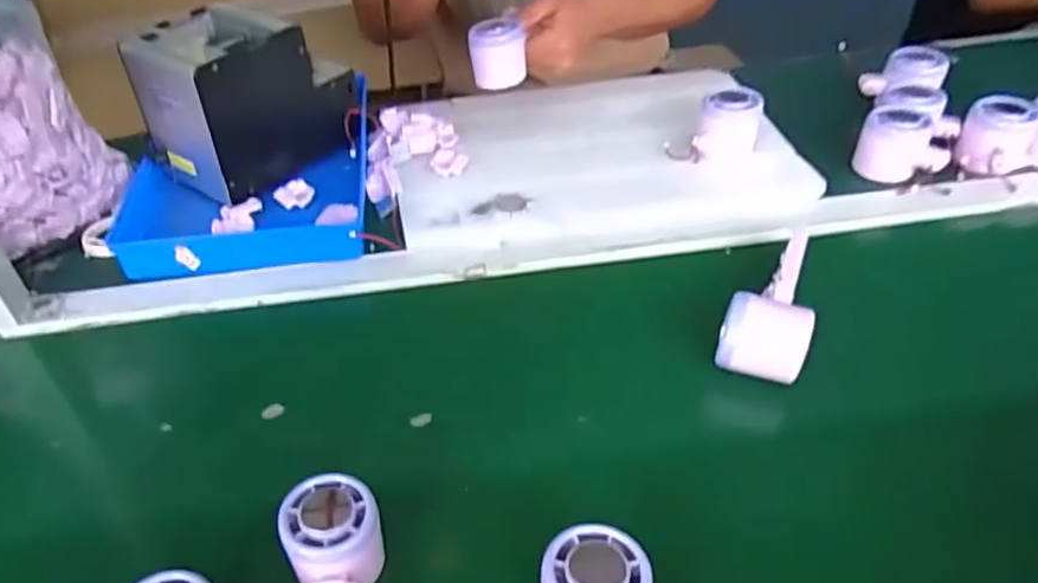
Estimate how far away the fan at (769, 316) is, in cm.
54.9
